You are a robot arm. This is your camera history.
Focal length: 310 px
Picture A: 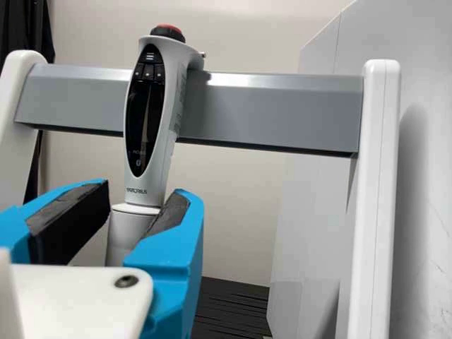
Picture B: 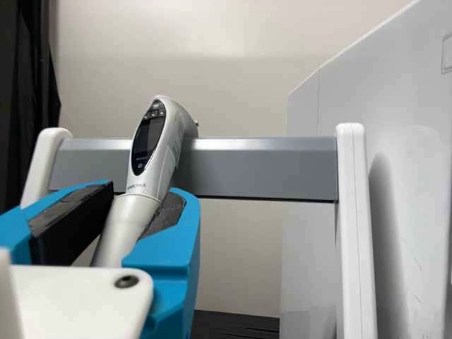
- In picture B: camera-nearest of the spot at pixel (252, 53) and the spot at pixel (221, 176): The spot at pixel (221, 176)
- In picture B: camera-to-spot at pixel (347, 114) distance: 11.9 inches
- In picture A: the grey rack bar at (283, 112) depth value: 7.7 inches
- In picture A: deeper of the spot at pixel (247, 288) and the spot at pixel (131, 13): The spot at pixel (131, 13)
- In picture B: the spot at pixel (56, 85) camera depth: 41.1 inches
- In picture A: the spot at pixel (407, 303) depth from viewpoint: 7.5 inches
